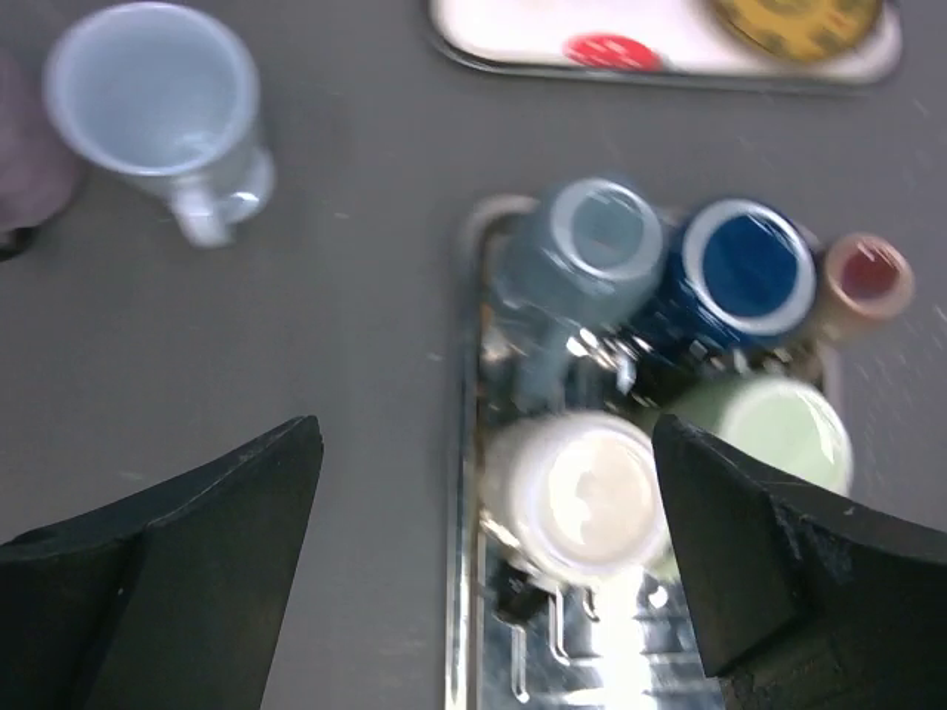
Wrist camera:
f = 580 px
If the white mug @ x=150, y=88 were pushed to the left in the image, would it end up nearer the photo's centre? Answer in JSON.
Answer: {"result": "no"}
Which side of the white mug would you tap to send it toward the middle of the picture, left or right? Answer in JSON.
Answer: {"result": "left"}
